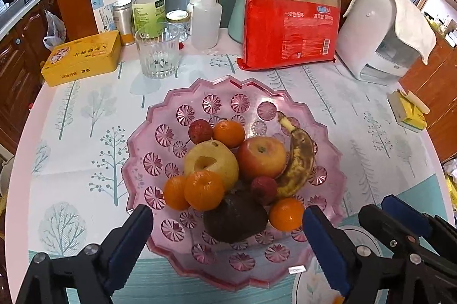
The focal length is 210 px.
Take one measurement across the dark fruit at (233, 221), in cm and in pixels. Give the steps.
True size ≈ 6.4 cm
Endpoints: (213, 238), (258, 201)
Size in the image = √((258 − 213)² + (238 − 201)²) = 58 px
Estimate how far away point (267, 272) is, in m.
0.18
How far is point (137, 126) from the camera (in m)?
0.31
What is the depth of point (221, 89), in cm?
29.5
